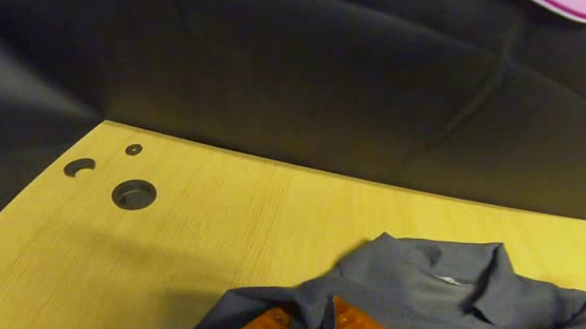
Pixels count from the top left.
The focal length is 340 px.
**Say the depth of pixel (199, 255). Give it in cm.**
About 31.3 centimeters from the camera.

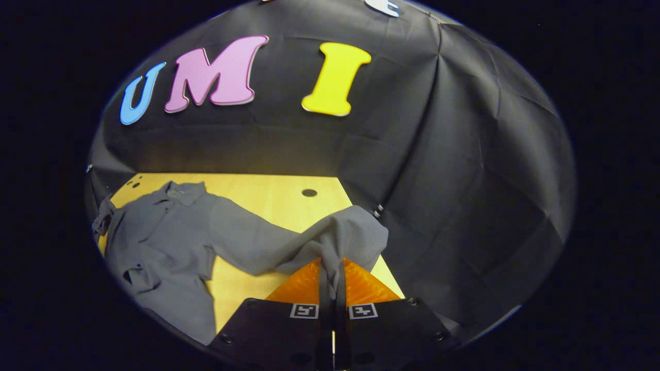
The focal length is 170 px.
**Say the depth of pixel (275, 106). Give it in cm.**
About 44.4 centimeters from the camera.

